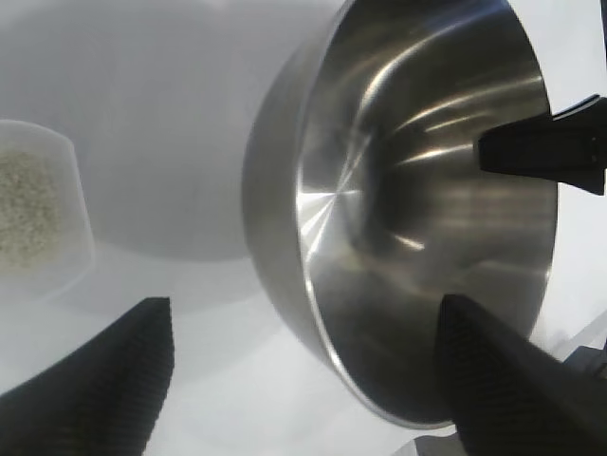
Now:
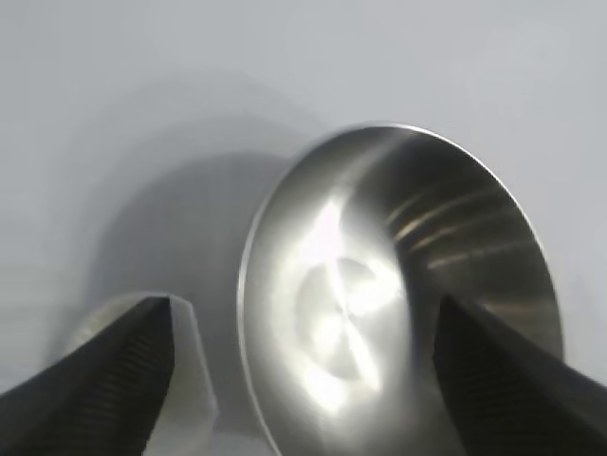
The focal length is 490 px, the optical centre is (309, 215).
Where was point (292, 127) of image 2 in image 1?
out of view
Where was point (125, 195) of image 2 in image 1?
[0, 20]
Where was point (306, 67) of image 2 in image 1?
out of view
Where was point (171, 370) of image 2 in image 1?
on the gripper
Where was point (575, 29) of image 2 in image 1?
out of view
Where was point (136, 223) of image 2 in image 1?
[14, 58]
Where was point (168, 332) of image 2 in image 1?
on the gripper
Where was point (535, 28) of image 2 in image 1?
out of view
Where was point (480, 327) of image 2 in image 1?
on the gripper
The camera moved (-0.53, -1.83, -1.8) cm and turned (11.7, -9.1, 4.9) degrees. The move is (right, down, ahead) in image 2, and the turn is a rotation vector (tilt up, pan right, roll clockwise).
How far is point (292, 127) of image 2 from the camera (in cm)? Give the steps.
Match in image 1: out of view, so can't triangulate
Depth by eye ≈ 35.4 cm
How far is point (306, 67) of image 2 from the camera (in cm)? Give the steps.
Match in image 1: out of view, so can't triangulate
Depth by eye ≈ 37.1 cm
